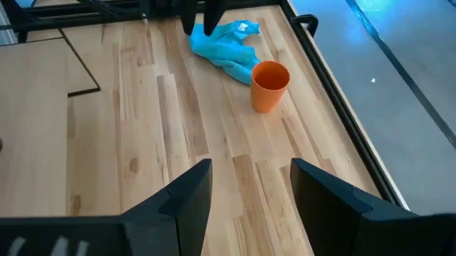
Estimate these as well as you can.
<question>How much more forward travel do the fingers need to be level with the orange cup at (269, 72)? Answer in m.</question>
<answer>0.419 metres in the pointing direction.</answer>
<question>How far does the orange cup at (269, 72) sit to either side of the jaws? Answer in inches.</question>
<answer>2.8 inches to the right, more or less.</answer>
